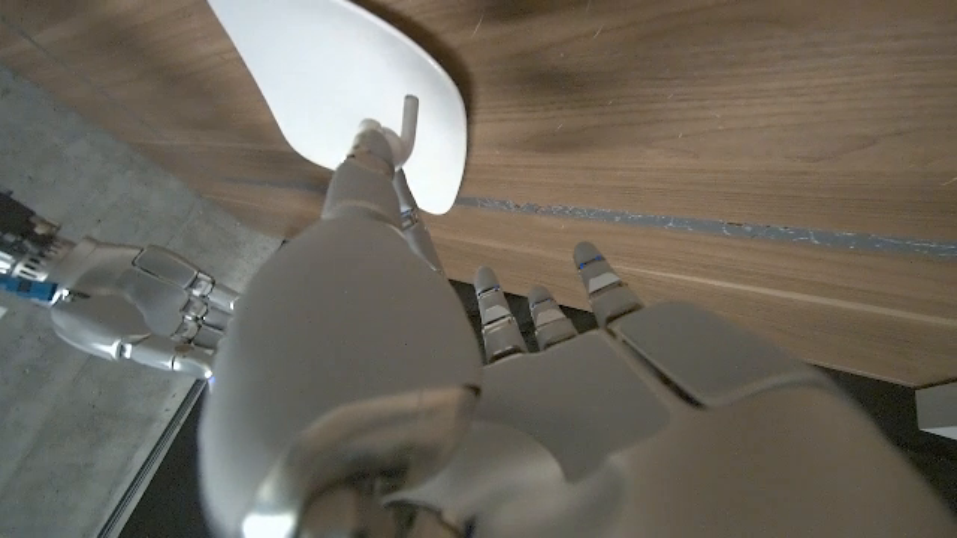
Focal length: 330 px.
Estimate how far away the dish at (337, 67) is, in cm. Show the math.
Actual size ≈ 21.3 cm
Edges: (223, 28), (465, 149)
Apparent size = √((465 − 223)² + (149 − 28)²) = 271 px
Depth = focal length × actual size / apparent size = 330 × 21.3 / 271 = 25.9 cm
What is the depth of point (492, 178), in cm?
34.2
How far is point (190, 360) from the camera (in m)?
0.269
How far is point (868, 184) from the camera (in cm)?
20.7
